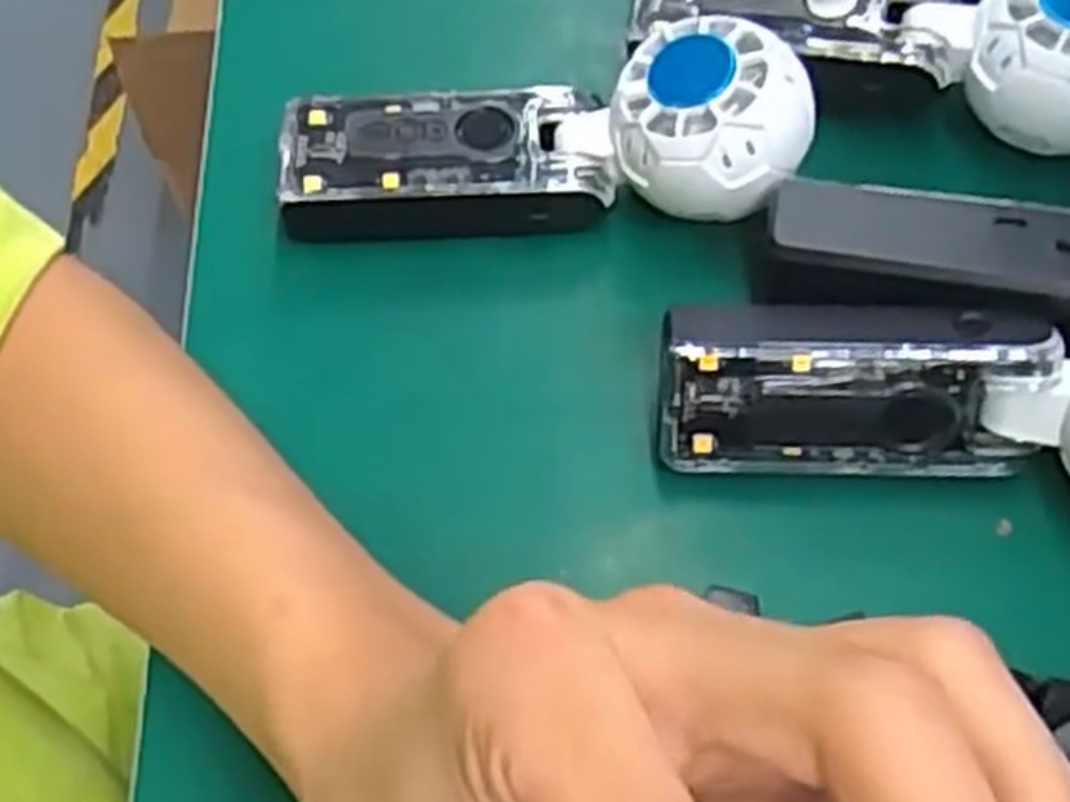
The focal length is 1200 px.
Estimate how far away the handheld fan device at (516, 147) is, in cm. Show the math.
Edge pixels: (278, 148), (816, 115)
Physical span: about 17.6 cm
Apparent span = sqrt((816 - 278)^2 + (148 - 115)^2) = 539 px
Distance from the camera = focal length * physical span / apparent span = 1200 * 17.6 / 539 = 39.2 cm
